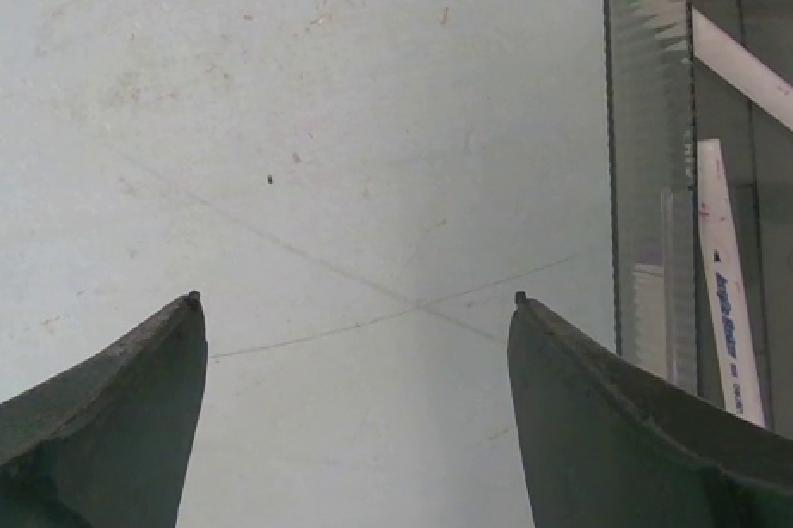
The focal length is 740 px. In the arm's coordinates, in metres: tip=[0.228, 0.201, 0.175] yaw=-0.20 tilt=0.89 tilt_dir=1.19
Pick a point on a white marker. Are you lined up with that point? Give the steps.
White marker: pixel (725, 313)
Spot straight below the gripper: (274, 259)
Gap right in the image ≈ 0.162 m
Gap up in the image ≈ -0.018 m
Image right, in the arm's axes = (cos(yaw), sin(yaw)) = (cos(-0.20), sin(-0.20)) = (0.980, -0.199)
Image up, in the arm's axes = (-sin(yaw), cos(yaw)) = (0.199, 0.980)
Move = gap right × image right + gap up × image up = 0.162 × (0.980, -0.199) + (-0.018) × (0.199, 0.980) = (0.155, -0.050) m
New position = tip + move = (0.228, 0.201) + (0.155, -0.050) = (0.383, 0.151) m
Length of the move = √(0.155² + (-0.050)²) = 0.163 m
Lined up (within 0.02 m)? 0.163 ≥ 0.02, so no
